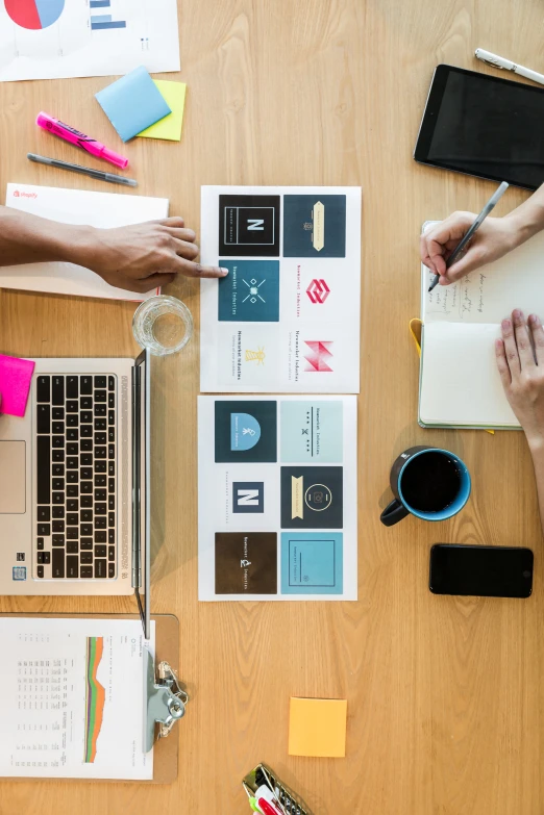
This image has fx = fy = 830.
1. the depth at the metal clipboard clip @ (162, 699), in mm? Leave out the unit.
1107
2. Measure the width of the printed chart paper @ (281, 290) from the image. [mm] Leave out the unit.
208
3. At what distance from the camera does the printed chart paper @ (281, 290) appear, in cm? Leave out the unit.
110.3
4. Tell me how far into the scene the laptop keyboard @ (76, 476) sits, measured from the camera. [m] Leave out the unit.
1.104
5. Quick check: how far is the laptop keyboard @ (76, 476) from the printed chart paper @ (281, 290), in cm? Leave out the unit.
36.8
